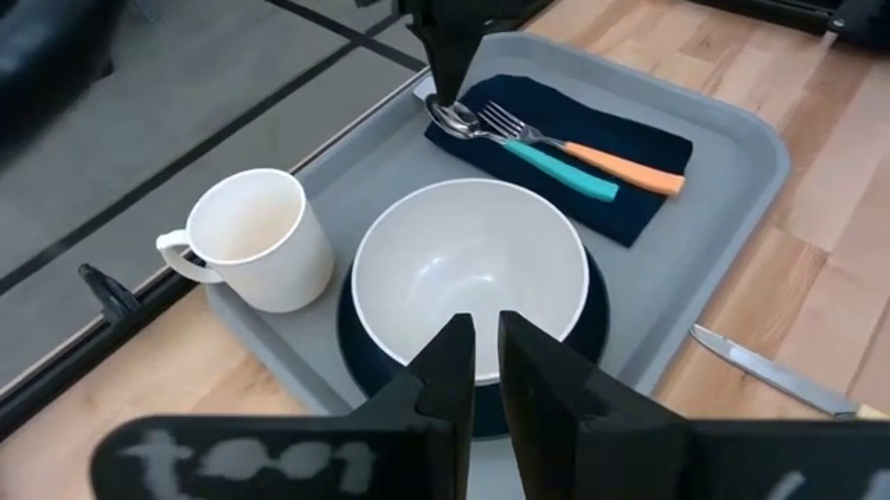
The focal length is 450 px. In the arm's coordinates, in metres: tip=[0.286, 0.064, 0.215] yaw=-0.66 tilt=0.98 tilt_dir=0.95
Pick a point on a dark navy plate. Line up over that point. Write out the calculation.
Dark navy plate: at (371, 367)
Where the gripper would land: (485, 489)
Offset right in the picture: about -0.076 m
Offset up in the picture: about 0.074 m
Picture right, in the arm's axes = (cos(yaw), sin(yaw)) = (cos(-0.66), sin(-0.66)) = (0.790, -0.613)
Picture up, in the arm's axes = (-sin(yaw), cos(yaw)) = (0.613, 0.790)
Move = offset right * picture right + offset up * picture up = -0.076 * (0.790, -0.613) + 0.074 * (0.613, 0.790) = (-0.015, 0.105) m
New position = tip + move = (0.286, 0.064) + (-0.015, 0.105) = (0.271, 0.169) m
Distance to move = sqrt((-0.015)^2 + 0.105^2) = 0.106 m
Lined up before moving (within 0.02 m)? 0.106 >= 0.02, so no
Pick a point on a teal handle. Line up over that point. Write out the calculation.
Teal handle: at (588, 185)
Where the gripper would land: (485, 489)
Offset right in the picture: about 0.103 m
Offset up in the picture: about 0.239 m
Picture right, in the arm's axes = (cos(yaw), sin(yaw)) = (cos(-0.66), sin(-0.66)) = (0.790, -0.613)
Picture up, in the arm's axes = (-sin(yaw), cos(yaw)) = (0.613, 0.790)
Move = offset right * picture right + offset up * picture up = 0.103 * (0.790, -0.613) + 0.239 * (0.613, 0.790) = (0.228, 0.126) m
New position = tip + move = (0.286, 0.064) + (0.228, 0.126) = (0.514, 0.190) m
Distance to move = sqrt(0.228^2 + 0.126^2) = 0.260 m
Lined up before moving (within 0.02 m)? 0.260 >= 0.02, so no
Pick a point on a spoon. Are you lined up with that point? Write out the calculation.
Spoon: at (452, 117)
Where the gripper would land: (485, 489)
Offset right in the picture: about -0.018 m
Offset up in the picture: about 0.337 m
Picture right, in the arm's axes = (cos(yaw), sin(yaw)) = (cos(-0.66), sin(-0.66)) = (0.790, -0.613)
Picture up, in the arm's axes = (-sin(yaw), cos(yaw)) = (0.613, 0.790)
Move = offset right * picture right + offset up * picture up = -0.018 * (0.790, -0.613) + 0.337 * (0.613, 0.790) = (0.192, 0.277) m
New position = tip + move = (0.286, 0.064) + (0.192, 0.277) = (0.478, 0.341) m
Distance to move = sqrt(0.192^2 + 0.277^2) = 0.337 m
Lined up (within 0.02 m)? 0.337 >= 0.02, so no
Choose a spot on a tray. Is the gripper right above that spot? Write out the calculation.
Tray: at (662, 272)
Where the gripper would land: (485, 489)
Offset right in the picture: about 0.149 m
Offset up in the picture: about 0.154 m
Picture right, in the arm's axes = (cos(yaw), sin(yaw)) = (cos(-0.66), sin(-0.66)) = (0.790, -0.613)
Picture up, in the arm's axes = (-sin(yaw), cos(yaw)) = (0.613, 0.790)
Move = offset right * picture right + offset up * picture up = 0.149 * (0.790, -0.613) + 0.154 * (0.613, 0.790) = (0.212, 0.030) m
New position = tip + move = (0.286, 0.064) + (0.212, 0.030) = (0.498, 0.094) m
Distance to move = sqrt(0.212^2 + 0.030^2) = 0.214 m
Lined up (within 0.02 m)? 0.214 >= 0.02, so no
